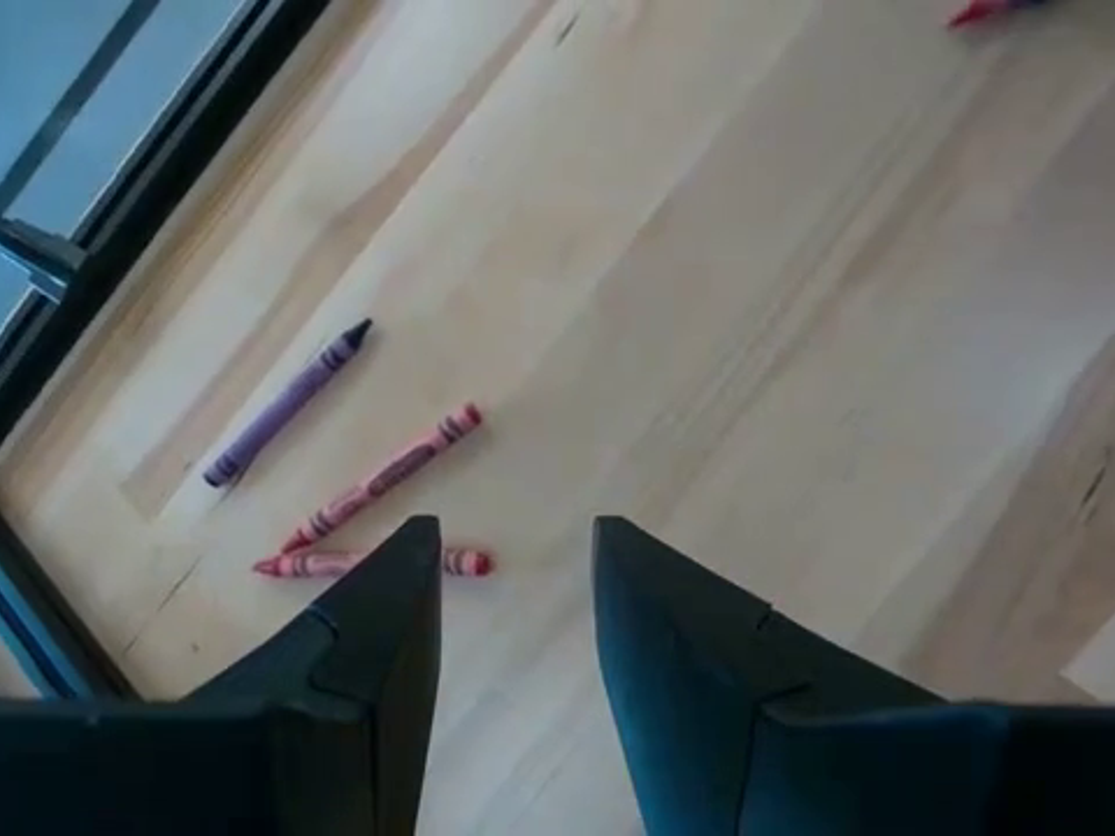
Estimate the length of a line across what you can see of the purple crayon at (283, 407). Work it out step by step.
Real size ≈ 9.3 cm
Edges: (210, 484), (370, 319)
Apparent size = √((370 - 210)² + (484 - 319)²) = 230 px
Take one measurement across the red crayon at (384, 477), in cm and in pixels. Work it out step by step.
Real size ≈ 9.3 cm
Edges: (283, 552), (477, 410)
Apparent size = √((477 - 283)² + (552 - 410)²) = 240 px
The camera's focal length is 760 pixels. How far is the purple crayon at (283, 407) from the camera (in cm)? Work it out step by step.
Distance = focal length × real size / apparent size = 760 × 9.3 / 230 = 30.7 cm
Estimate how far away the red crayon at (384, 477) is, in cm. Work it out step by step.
Distance = focal length × real size / apparent size = 760 × 9.3 / 240 = 29.5 cm
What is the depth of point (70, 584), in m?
0.323
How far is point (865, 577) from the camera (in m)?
0.227
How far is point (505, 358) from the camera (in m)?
0.278
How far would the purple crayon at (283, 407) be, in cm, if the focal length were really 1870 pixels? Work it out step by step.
Distance = focal length × real size / apparent size = 1870 × 9.3 / 230 = 75.6 cm
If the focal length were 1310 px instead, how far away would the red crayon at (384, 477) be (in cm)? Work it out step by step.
Distance = focal length × real size / apparent size = 1310 × 9.3 / 240 = 50.8 cm
